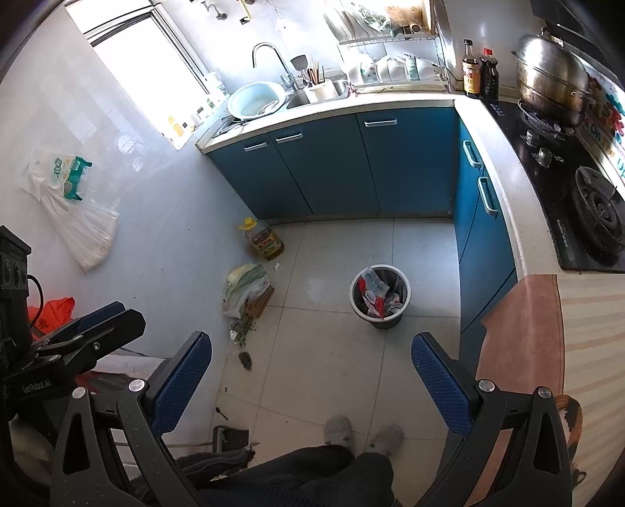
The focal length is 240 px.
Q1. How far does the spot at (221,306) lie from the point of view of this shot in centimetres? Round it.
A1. around 132 cm

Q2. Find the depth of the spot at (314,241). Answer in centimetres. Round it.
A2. around 151 cm

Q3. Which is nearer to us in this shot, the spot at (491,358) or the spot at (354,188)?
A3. the spot at (491,358)

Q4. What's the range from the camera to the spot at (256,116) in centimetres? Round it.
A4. around 106 cm

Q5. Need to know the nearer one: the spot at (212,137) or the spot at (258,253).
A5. the spot at (212,137)

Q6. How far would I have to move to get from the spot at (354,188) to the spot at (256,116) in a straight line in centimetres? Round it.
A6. around 64 cm

